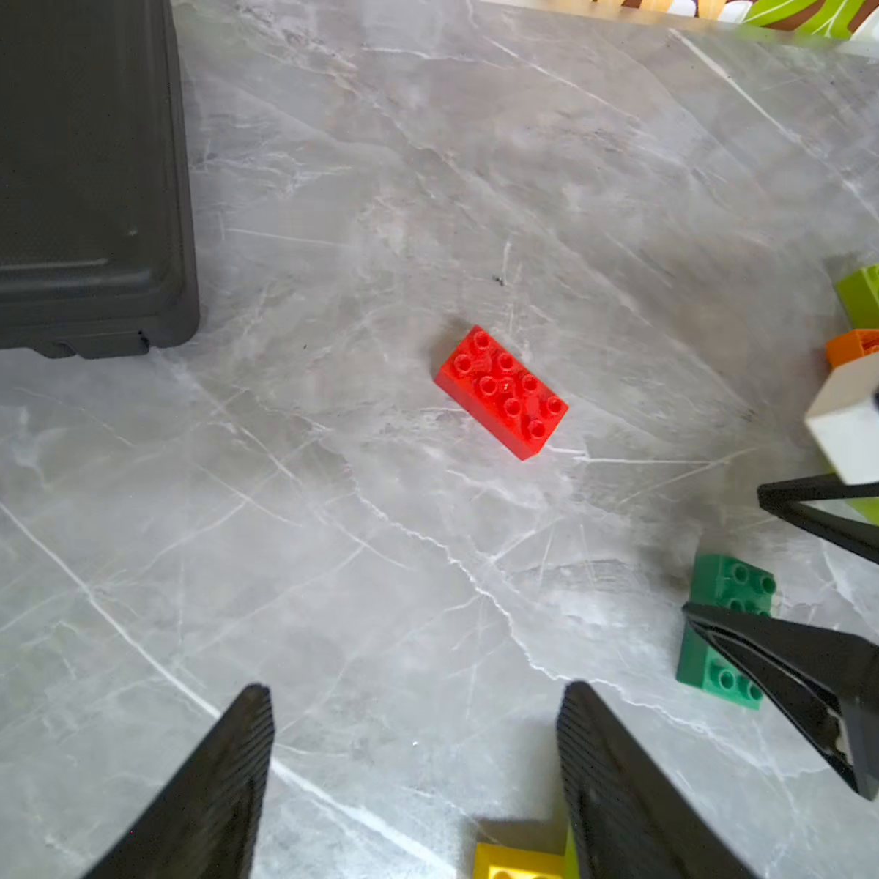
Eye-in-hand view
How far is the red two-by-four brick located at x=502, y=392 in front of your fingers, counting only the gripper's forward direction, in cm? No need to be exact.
Something like 17 centimetres.
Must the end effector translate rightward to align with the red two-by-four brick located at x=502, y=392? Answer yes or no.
yes
